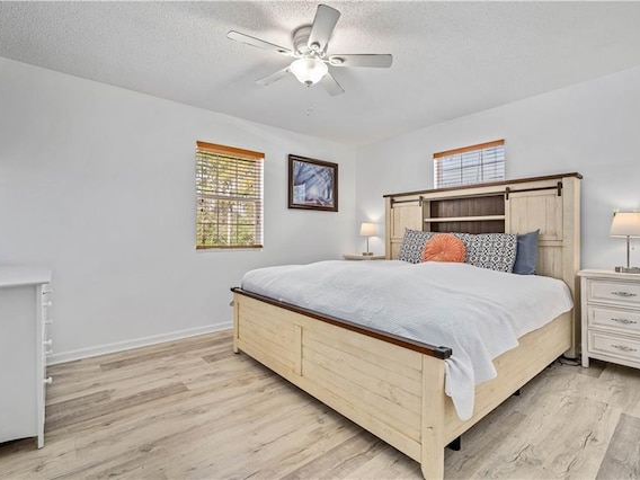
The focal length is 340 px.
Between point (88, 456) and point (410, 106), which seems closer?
point (88, 456)

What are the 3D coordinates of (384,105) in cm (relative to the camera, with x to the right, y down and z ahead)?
(69, -144, 360)

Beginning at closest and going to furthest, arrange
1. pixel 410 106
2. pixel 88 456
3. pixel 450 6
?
pixel 88 456, pixel 450 6, pixel 410 106

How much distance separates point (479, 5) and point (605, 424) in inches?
100

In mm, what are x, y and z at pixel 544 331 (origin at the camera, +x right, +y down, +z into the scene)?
(1600, 655, 2398)

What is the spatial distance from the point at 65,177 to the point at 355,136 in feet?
11.2

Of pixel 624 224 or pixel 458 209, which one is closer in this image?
pixel 624 224

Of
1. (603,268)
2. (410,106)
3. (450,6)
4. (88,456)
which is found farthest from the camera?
(410,106)

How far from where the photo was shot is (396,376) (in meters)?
1.62

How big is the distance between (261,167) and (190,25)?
2063mm

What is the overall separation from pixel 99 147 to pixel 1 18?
1084 mm

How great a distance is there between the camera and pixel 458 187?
12.0 feet

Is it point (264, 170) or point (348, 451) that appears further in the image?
point (264, 170)

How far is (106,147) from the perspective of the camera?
3.11 meters

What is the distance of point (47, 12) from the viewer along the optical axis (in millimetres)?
2106

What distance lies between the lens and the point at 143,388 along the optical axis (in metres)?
2.39

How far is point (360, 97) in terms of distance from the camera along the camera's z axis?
3.39 m

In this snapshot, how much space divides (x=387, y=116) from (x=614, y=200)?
91.3 inches

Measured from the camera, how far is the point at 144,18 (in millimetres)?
2153

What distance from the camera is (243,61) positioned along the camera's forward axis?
2678mm

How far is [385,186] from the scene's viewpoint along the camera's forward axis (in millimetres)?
4866

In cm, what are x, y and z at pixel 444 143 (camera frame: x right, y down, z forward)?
(153, -119, 414)

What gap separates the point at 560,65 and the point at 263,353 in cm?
336
